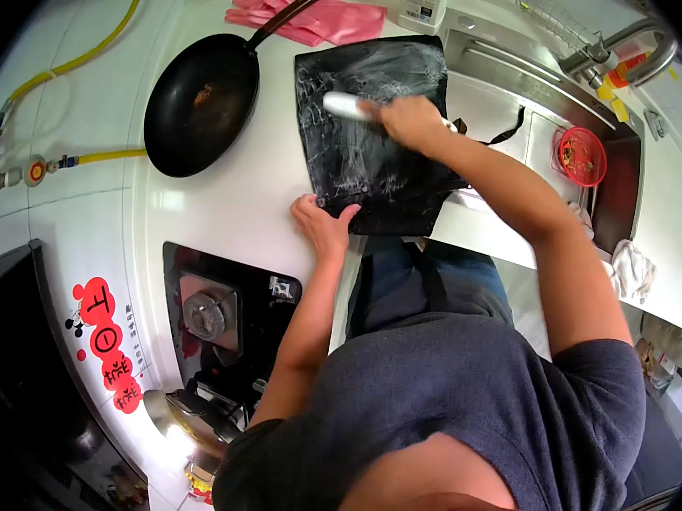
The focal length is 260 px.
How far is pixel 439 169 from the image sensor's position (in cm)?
41.0

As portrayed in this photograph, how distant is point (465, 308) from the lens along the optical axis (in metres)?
0.343

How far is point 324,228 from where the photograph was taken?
1.435ft

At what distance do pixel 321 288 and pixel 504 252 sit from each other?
356 millimetres

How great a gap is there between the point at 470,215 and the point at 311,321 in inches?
13.48

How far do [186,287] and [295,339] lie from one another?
39.3 cm

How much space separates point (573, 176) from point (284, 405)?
90.5 cm

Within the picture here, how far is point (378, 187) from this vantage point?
0.449 meters

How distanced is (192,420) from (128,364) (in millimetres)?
293

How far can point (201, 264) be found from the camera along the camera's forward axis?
3.008 ft

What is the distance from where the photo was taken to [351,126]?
0.442m

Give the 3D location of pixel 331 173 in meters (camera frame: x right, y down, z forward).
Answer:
(-0.018, -0.153, 0.468)

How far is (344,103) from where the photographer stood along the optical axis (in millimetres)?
400

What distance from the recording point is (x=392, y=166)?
1.439 feet

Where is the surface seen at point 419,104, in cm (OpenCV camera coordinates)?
(11.4, -22.5, 32.6)

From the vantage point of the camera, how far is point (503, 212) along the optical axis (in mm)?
277

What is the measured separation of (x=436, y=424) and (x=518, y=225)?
24.8 cm

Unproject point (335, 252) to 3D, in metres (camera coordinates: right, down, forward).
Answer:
(-0.009, -0.005, 0.432)
